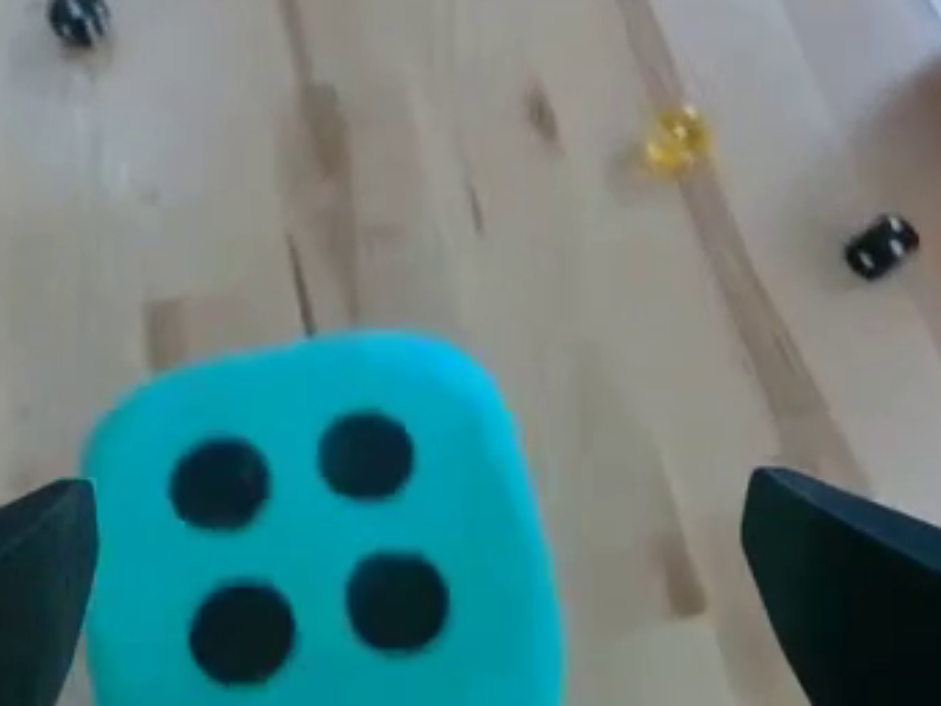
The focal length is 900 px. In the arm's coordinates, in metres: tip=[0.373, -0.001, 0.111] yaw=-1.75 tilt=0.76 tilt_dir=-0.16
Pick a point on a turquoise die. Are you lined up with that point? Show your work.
Turquoise die: at (327, 641)
Going straight down, the gripper lands at: (427, 588)
Offset right in the image ≈ -0.016 m
Offset up in the image ≈ -0.008 m
Image right, in the arm's axes = (cos(yaw), sin(yaw)) = (cos(-1.75), sin(-1.75)) = (-0.178, -0.984)
Image up, in the arm's axes = (-sin(yaw), cos(yaw)) = (0.984, -0.178)
Move = offset right · image right + offset up · image up = -0.016 · (-0.178, -0.984) + (-0.008) · (0.984, -0.178) = (-0.005, 0.017) m
Target = tip + move = (0.373, -0.001) + (-0.005, 0.017) = (0.368, 0.016) m
Distance to move = √((-0.005)² + 0.017²) = 0.018 m
Lined up (within 0.02 m)? 0.018 < 0.02, so yes
